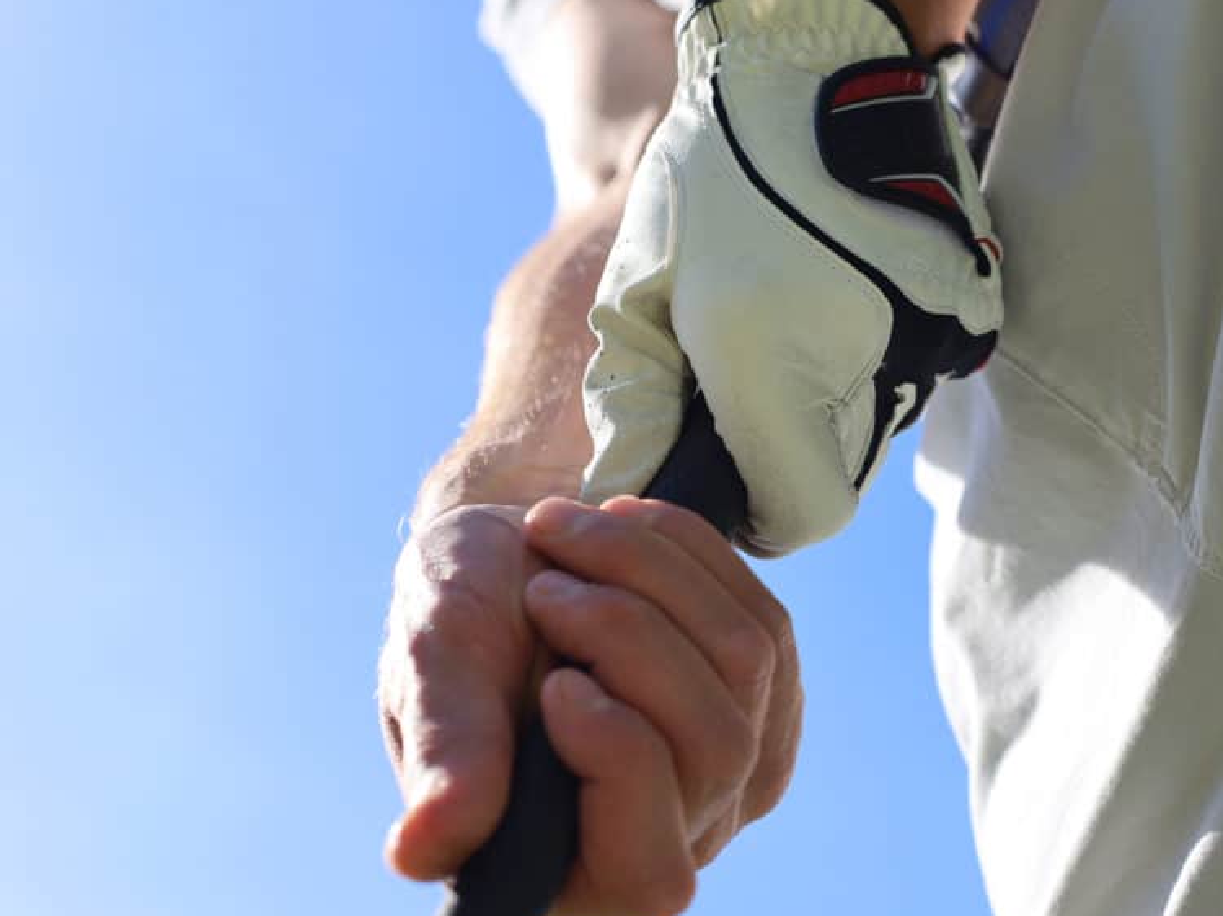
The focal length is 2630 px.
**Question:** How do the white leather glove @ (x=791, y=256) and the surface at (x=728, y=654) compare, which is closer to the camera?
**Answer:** surface at (x=728, y=654)

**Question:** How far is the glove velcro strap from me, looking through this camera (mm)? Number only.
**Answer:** 676

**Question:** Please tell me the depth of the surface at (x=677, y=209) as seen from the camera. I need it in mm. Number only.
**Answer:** 654

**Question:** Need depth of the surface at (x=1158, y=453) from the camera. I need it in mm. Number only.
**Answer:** 662

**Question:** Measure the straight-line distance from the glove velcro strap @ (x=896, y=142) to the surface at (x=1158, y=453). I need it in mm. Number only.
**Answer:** 105

